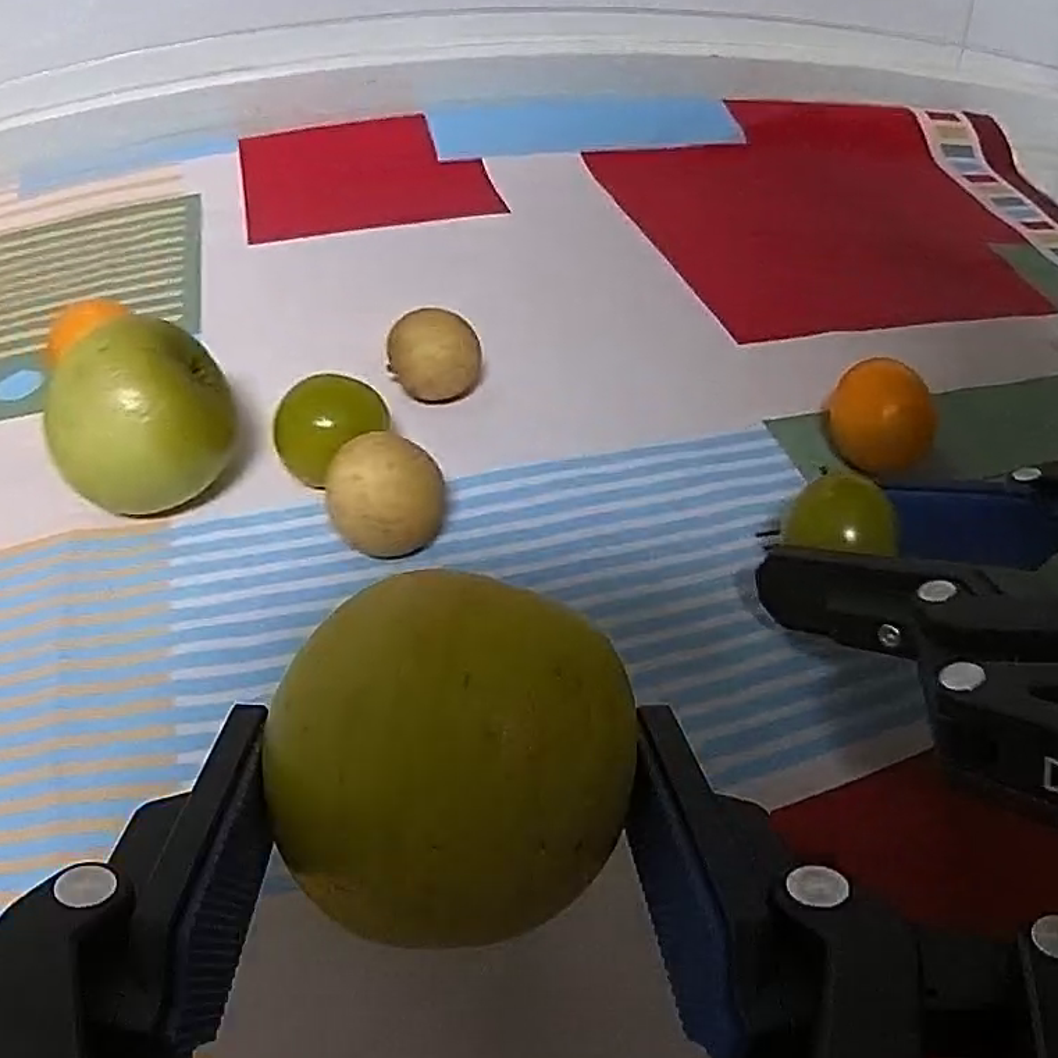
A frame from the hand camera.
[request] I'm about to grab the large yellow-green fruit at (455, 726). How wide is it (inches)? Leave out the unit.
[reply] 2
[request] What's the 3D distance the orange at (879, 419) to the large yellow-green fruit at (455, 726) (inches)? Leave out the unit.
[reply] 7
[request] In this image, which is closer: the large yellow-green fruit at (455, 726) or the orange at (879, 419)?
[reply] large yellow-green fruit
